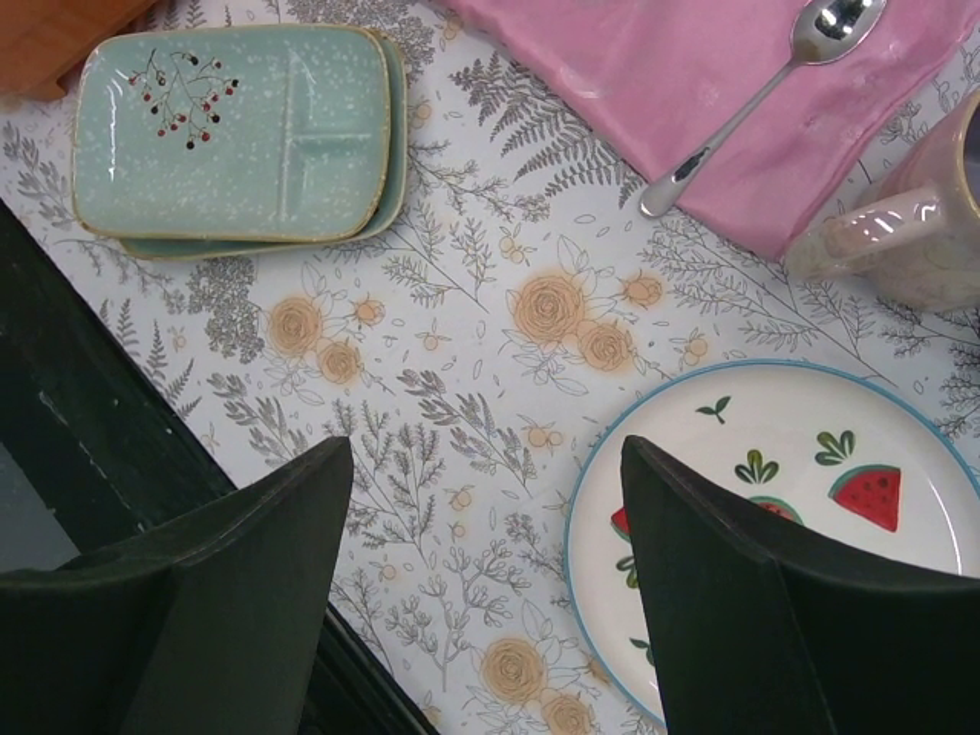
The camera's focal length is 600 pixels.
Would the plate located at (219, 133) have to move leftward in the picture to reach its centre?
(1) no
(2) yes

1

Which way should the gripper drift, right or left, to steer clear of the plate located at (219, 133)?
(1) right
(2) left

1

